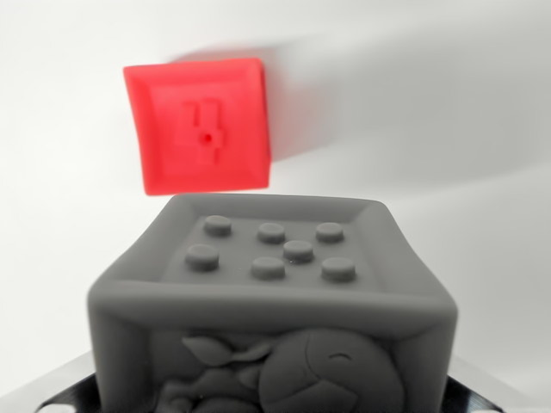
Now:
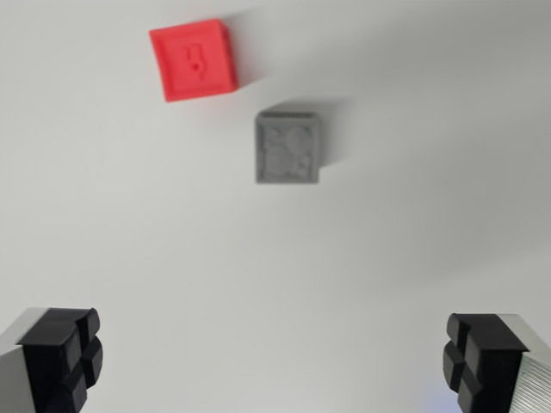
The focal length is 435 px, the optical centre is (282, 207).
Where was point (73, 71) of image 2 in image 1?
out of view
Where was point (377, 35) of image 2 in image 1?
[509, 99]
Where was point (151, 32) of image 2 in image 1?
[130, 71]
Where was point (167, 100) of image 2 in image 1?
[149, 193]
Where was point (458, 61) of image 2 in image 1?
out of view
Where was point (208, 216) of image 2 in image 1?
hidden
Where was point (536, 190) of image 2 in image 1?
out of view
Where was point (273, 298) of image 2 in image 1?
out of view
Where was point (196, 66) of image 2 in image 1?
[208, 138]
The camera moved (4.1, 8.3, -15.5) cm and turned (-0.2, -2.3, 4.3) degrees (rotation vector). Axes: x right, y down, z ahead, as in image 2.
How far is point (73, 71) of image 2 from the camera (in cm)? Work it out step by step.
In image 1: out of view, so can't triangulate
Depth by eye ≈ 39.1 cm
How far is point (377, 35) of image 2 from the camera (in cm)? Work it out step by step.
In image 1: (509, 99)
Lens distortion: small
Corrected for the turn = (509, 99) rotated by (0.2, 2.3, -4.3) degrees = (523, 77)
Parallax in x = 523 − 377 = 146 px
Pixels from centre = 523 − 282 = 241 px
Depth = (focal length × move right − pixels from centre × move ahead) ÷ parallax = (435 × 4.1 − 241 × (-15.5)) ÷ 146 = (1783.5 − (-3735.5)) ÷ 146 = 5519 ÷ 146 = 37.8 cm
